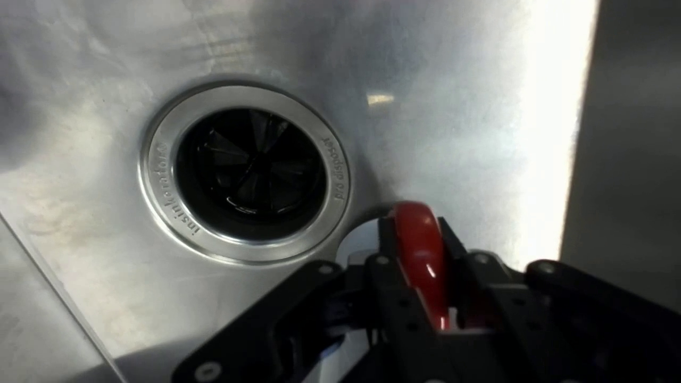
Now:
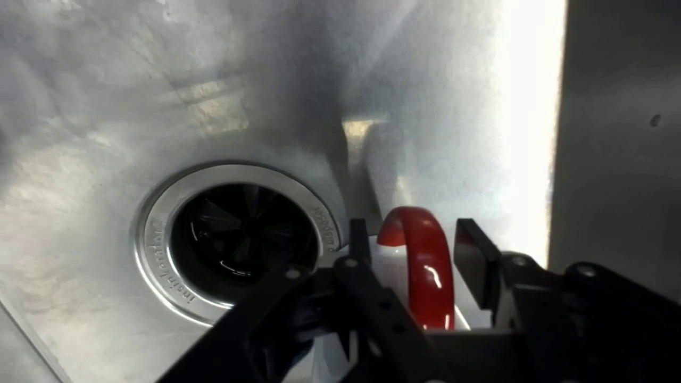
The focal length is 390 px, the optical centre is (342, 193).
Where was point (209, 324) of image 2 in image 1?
[214, 258]
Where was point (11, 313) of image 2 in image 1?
[16, 232]
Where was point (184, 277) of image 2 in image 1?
[189, 208]
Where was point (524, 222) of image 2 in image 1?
[544, 165]
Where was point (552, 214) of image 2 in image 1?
[574, 158]
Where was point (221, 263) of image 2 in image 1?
[227, 199]
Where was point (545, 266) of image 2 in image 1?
[561, 214]
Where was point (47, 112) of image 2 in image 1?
[47, 16]
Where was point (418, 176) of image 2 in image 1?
[435, 108]
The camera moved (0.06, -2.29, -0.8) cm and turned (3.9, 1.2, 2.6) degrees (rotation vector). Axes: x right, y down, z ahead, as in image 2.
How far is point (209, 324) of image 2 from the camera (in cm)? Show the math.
Match in image 1: (214, 258)
Lens distortion: small
Corrected for the turn = (214, 258) rotated by (-3.9, -1.2, -2.6) degrees = (207, 292)
Shift in y = 292 − 324 = -32 px
Pixels from centre = 292 − 193 = 99 px
Depth = (focal length × move down − pixels from centre × move ahead) ÷ shift = (390 × (-2.29) − 99 × (-0.8)) ÷ (-32) = (-893.1 − (-79.2)) ÷ (-32) = -813.9 ÷ (-32) = 25.4 cm
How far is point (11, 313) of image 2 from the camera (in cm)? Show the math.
Match in image 1: (16, 232)
Lens distortion: small
Corrected for the turn = (16, 232) rotated by (-3.9, -1.2, -2.6) degrees = (1, 275)
Shift in y = 275 − 313 = -38 px
Pixels from centre = 275 − 193 = 82 px
Depth = (focal length × move down − pixels from centre × move ahead) ÷ shift = (390 × (-2.29) − 82 × (-0.8)) ÷ (-38) = (-893.1 − (-65.6)) ÷ (-38) = -827.5 ÷ (-38) = 21.8 cm
